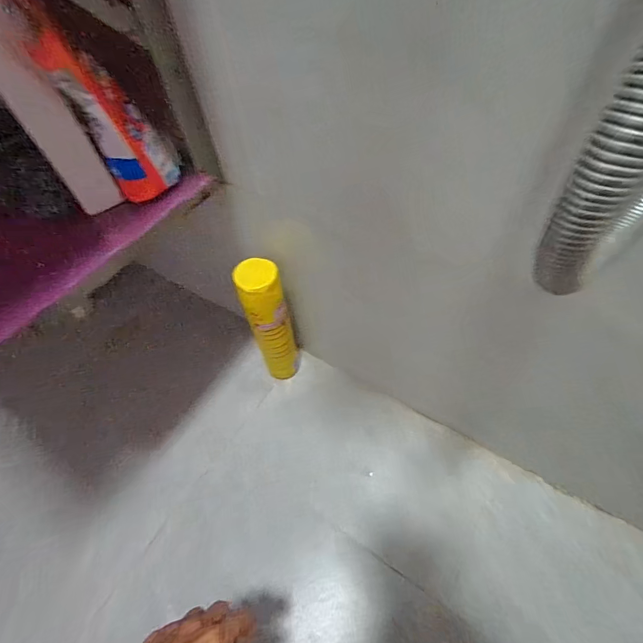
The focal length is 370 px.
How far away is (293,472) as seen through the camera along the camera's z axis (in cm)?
63.6

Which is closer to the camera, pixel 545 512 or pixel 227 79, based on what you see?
pixel 227 79

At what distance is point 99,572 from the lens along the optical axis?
1.910 feet

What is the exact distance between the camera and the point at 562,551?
1.836 ft

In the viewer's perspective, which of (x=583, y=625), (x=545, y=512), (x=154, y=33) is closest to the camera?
(x=154, y=33)

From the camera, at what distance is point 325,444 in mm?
654

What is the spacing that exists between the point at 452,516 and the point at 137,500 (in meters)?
0.510

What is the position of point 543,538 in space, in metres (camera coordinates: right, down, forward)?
(0.323, 0.314, 0.569)

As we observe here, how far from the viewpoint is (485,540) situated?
22.68 inches

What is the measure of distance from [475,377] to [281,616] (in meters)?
0.451

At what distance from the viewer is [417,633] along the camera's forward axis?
52.2cm

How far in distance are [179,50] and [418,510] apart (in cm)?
68.2

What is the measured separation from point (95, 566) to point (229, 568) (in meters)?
0.204

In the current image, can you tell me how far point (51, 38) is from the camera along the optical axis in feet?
0.878

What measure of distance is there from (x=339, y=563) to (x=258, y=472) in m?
0.183

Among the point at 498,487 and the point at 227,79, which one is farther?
the point at 498,487

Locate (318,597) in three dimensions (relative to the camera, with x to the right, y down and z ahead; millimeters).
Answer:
(-4, 387, 552)

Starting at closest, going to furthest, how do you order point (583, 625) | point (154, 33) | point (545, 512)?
point (154, 33) → point (583, 625) → point (545, 512)

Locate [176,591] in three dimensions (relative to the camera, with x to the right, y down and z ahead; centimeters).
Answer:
(-21.4, 39.6, 57.4)

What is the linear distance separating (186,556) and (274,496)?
155mm

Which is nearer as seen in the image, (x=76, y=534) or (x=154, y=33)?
(x=154, y=33)

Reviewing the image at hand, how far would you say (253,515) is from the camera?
2.009 ft

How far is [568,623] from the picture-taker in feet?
1.686
